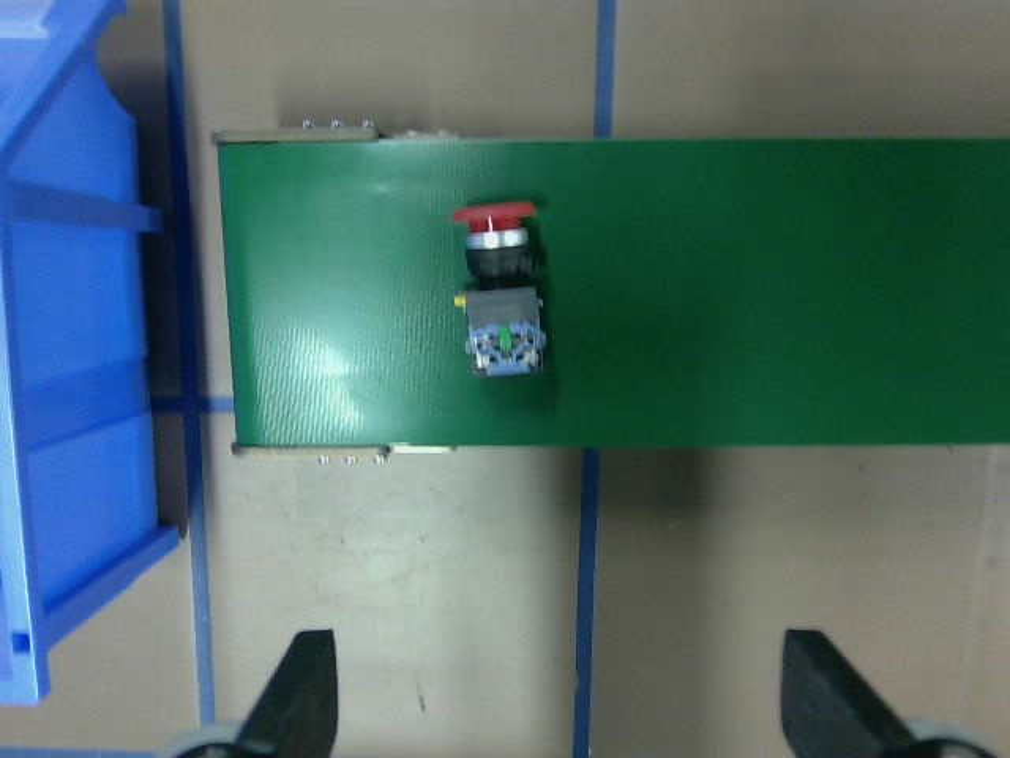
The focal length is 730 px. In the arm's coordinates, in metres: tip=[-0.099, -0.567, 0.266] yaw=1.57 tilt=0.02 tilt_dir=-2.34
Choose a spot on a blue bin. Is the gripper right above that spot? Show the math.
Blue bin: pixel (82, 532)
Going straight down, the gripper lands at: (540, 432)
Gap right in the picture ≈ -0.232 m
Gap up in the picture ≈ -0.034 m
Picture right, in the arm's axes = (cos(yaw), sin(yaw)) = (cos(1.57), sin(1.57)) = (0.001, 1.000)
Picture up, in the arm's axes = (-sin(yaw), cos(yaw)) = (-1.000, 0.001)
Move = gap right * picture right + gap up * picture up = -0.232 * (0.001, 1.000) + (-0.034) * (-1.000, 0.001) = (0.034, -0.232) m
Target = tip + move = (-0.099, -0.567) + (0.034, -0.232) = (-0.065, -0.799) m
Distance to move = sqrt(0.034^2 + (-0.232)^2) = 0.234 m
Lined up (within 0.02 m)? 0.234 >= 0.02, so no
